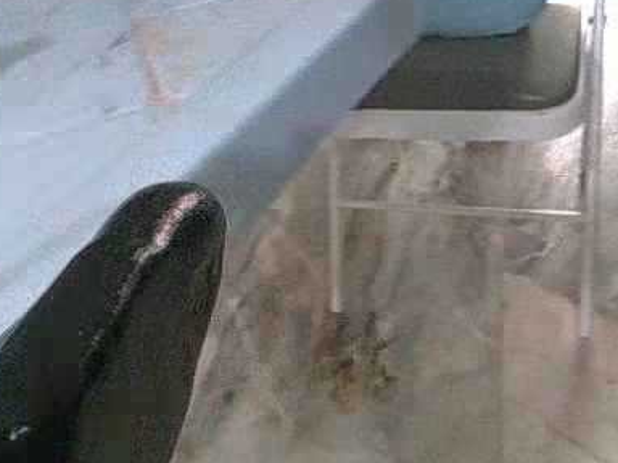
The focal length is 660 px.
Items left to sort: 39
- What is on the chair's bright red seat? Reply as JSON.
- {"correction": "the seat is dark grey or black, not bright red", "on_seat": "a light blue object, only partly in view"}
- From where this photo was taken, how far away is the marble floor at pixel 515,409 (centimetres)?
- Its depth is about 94.0cm.
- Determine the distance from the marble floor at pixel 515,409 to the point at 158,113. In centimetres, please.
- The distance is about 82.2cm.
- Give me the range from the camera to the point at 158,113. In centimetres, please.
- The point at 158,113 sits about 26.6cm away.
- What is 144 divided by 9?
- 16
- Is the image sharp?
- No, it looks grainy and somewhat soft, with blocky compression.
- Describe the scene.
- A pale blue surface, like a covered table, fills the upper left, with a glossy dark rounded object in front of it at the lower left. To the right is a chair with a dark seat and pale metal legs, holding a light blue object. The floor below has a mottled brown and grey marble look.
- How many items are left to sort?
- 39 items
